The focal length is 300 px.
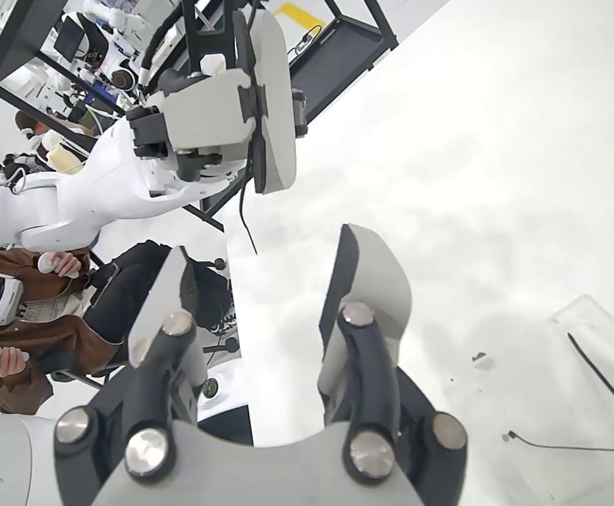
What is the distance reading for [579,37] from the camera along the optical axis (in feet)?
0.978

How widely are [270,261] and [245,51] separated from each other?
343 millimetres

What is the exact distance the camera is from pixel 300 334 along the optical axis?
349 millimetres

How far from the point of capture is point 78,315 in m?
0.864

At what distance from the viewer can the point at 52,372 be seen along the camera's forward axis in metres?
0.795

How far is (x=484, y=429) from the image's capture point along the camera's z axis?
0.227 m

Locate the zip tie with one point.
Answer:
[242,212]

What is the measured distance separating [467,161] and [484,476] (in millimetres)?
264

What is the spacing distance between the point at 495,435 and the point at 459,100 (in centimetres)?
32.8

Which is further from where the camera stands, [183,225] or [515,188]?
[183,225]

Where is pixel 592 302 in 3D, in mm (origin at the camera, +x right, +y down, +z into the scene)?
(196, 35, 220)

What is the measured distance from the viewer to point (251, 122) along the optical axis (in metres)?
0.092

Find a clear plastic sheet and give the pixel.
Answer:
(590, 310)

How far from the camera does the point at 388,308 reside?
0.089 metres

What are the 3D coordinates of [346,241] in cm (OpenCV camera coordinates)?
(1.3, -0.2, 10.5)

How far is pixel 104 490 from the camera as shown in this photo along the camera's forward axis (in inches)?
2.06

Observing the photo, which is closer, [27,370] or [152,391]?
[152,391]

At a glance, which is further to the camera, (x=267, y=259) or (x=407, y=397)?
(x=267, y=259)

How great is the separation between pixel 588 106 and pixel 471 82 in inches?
4.76
